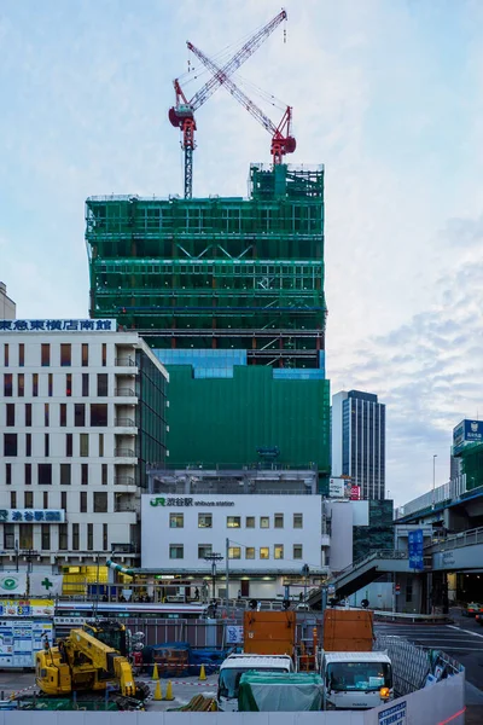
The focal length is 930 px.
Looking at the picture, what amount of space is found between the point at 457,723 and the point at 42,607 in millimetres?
29657

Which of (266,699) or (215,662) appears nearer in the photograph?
(266,699)

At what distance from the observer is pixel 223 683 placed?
28906 millimetres

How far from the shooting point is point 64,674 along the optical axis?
37.0 m

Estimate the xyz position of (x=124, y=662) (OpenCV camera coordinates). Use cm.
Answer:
(-460, 1184, 3669)

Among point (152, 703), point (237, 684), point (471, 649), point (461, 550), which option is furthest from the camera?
point (461, 550)

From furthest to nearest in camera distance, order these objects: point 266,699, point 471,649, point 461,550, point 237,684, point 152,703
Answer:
point 461,550, point 471,649, point 152,703, point 237,684, point 266,699

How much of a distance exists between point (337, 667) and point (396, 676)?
38.7ft

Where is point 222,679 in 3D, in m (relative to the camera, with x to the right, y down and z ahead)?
(-0.58, 9.87, 28.95)

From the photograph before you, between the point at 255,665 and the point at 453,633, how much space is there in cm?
4600

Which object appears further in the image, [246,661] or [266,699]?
[246,661]

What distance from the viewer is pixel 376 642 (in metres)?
44.0

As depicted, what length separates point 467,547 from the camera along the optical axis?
69250mm

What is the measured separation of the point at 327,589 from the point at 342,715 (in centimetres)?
5817

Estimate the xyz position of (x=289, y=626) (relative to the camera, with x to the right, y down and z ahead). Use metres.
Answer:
(2.11, 11.66, 41.09)

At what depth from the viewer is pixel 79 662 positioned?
3750 cm

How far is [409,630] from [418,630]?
2.54ft

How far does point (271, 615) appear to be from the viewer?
4097 centimetres

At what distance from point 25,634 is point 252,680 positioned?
27323 mm

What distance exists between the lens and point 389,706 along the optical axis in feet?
72.3

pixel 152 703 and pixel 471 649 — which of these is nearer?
pixel 152 703

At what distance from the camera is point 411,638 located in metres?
65.9

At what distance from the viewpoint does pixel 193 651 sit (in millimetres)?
50375
